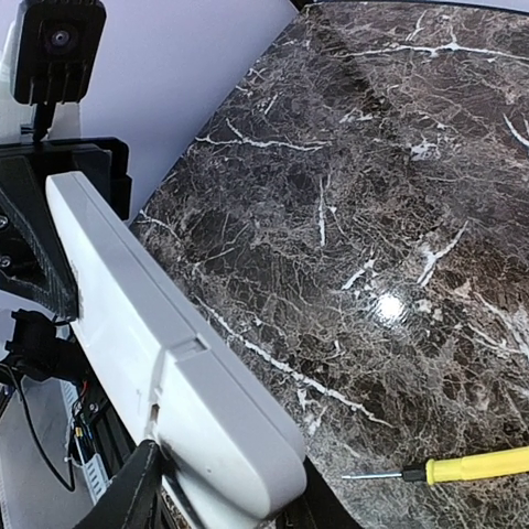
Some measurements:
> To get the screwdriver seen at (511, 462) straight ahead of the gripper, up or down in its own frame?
Down
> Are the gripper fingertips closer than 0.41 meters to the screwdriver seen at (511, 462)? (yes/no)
Yes
